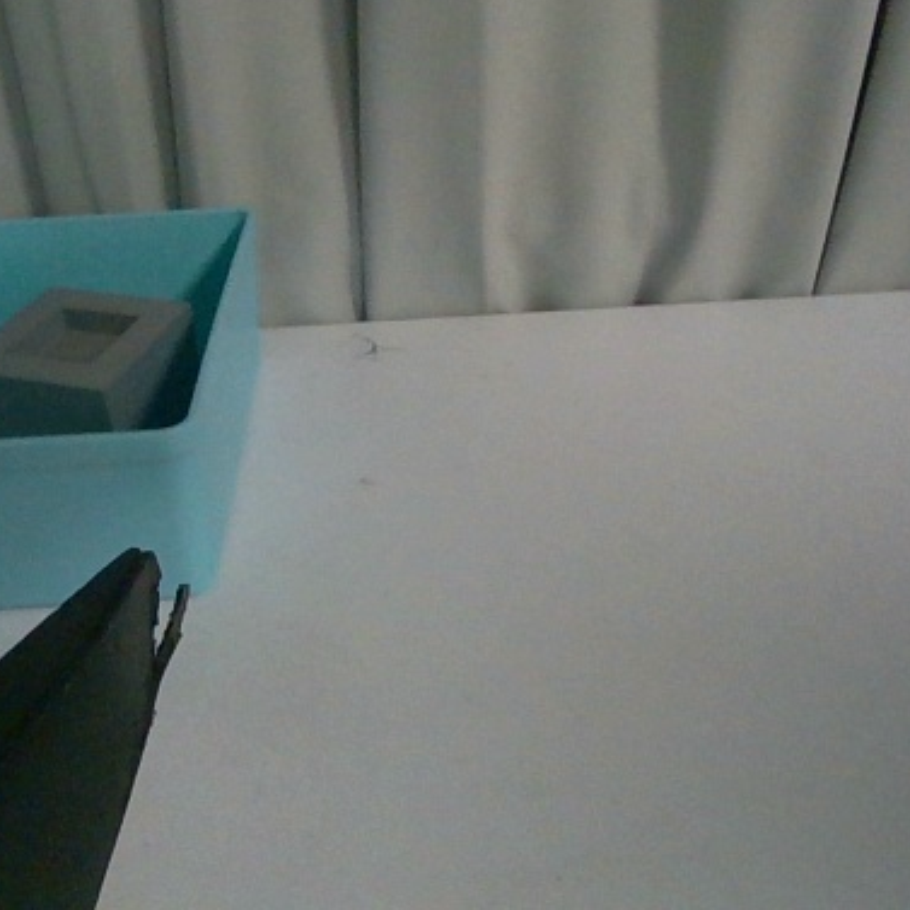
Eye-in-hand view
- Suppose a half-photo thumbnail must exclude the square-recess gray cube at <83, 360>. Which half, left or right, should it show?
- Right
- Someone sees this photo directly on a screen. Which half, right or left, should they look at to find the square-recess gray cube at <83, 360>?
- Left
